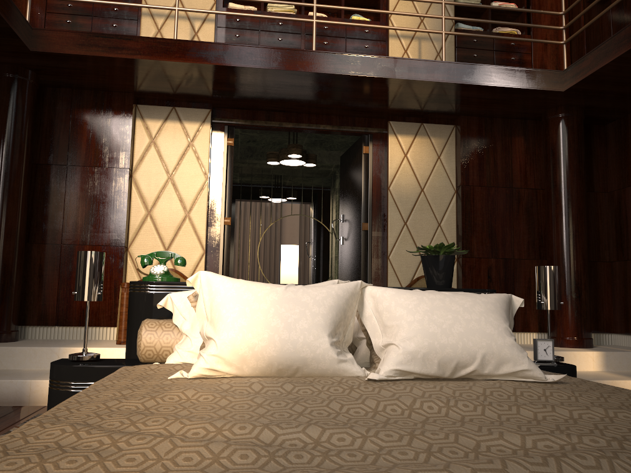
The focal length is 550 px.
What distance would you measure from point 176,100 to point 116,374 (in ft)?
10.9

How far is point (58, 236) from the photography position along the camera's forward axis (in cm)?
417

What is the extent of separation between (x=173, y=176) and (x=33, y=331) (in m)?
1.55

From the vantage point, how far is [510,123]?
4.80 meters

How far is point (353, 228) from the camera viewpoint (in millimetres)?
5027

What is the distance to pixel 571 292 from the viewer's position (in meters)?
4.30

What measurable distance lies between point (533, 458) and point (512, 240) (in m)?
4.20

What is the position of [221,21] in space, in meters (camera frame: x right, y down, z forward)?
(-0.79, -1.82, 4.70)

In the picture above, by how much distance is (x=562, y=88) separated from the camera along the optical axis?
13.7 feet

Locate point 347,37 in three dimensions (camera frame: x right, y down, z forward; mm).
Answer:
(284, -1738, 4842)

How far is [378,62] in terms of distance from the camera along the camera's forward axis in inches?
157

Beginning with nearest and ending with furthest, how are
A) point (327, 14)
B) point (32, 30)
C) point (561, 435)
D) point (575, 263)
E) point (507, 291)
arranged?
point (561, 435) → point (32, 30) → point (575, 263) → point (507, 291) → point (327, 14)

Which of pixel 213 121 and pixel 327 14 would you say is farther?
pixel 327 14

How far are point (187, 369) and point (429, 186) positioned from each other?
3423 millimetres

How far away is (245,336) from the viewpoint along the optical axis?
1.47m

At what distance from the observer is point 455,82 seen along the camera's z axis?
13.3 ft

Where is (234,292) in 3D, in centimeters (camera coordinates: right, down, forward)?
(-23, 16, 155)

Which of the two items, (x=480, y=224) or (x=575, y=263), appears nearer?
(x=575, y=263)

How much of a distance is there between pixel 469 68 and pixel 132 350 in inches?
125

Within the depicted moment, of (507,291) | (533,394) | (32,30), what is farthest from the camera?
(507,291)

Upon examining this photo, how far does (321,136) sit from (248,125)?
1.23 metres

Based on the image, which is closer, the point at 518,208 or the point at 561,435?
the point at 561,435

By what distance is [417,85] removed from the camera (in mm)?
4120
